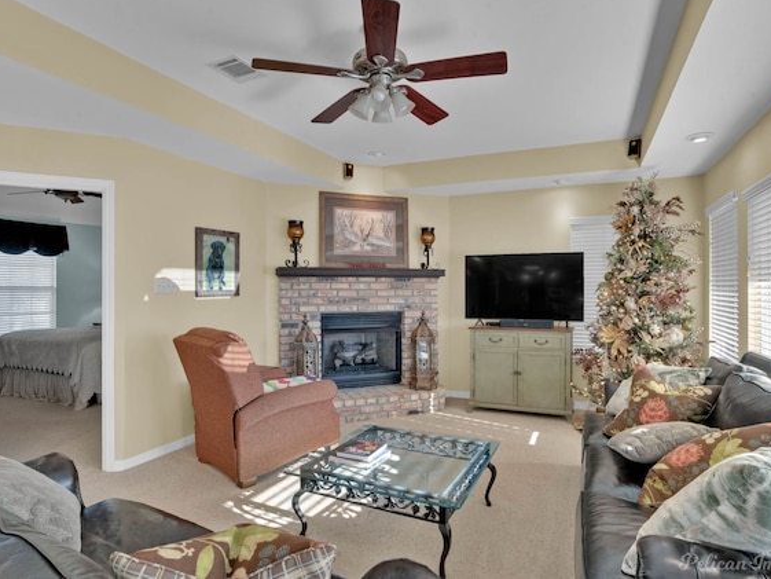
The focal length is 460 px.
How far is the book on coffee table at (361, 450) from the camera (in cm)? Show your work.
Edge pixels: (335, 452), (388, 451)
Physical size ≈ 29.5 cm
Apparent size = sqrt((388 - 335)^2 + (452 - 451)^2) = 53 px
Distance from the camera = focal length * physical size / apparent size = 460 * 29.5 / 53 = 256.0 cm
